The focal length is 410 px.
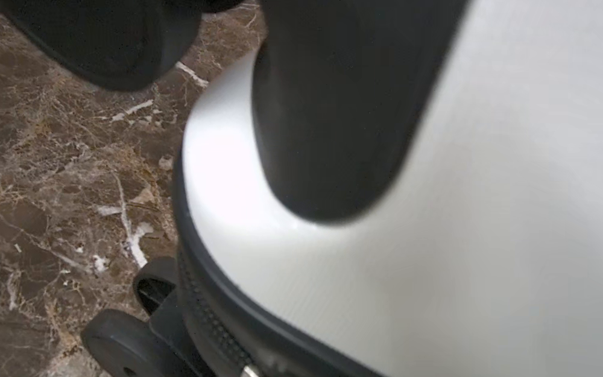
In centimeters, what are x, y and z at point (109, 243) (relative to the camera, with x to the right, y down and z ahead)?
(-11.8, 3.4, 26.1)

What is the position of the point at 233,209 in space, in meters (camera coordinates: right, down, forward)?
(-0.012, 0.004, 0.074)

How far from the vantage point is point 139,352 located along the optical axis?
16.6 centimetres

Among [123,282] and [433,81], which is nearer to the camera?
[433,81]

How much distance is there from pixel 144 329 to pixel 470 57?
16.9 cm

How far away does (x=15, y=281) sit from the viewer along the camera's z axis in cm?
23.8

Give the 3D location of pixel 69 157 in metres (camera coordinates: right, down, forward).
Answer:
(-0.166, -0.018, 0.315)

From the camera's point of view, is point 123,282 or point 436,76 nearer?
point 436,76

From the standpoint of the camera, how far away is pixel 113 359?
180 mm

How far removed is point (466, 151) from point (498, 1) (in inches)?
0.54

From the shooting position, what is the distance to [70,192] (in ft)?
0.951

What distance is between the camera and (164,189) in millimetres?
299

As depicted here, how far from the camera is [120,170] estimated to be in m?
0.309

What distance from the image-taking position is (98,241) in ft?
0.857

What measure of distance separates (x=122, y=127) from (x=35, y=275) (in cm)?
13.7

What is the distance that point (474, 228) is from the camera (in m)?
0.048

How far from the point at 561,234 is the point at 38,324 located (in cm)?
25.1

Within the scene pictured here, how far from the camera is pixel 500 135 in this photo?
0.144 ft
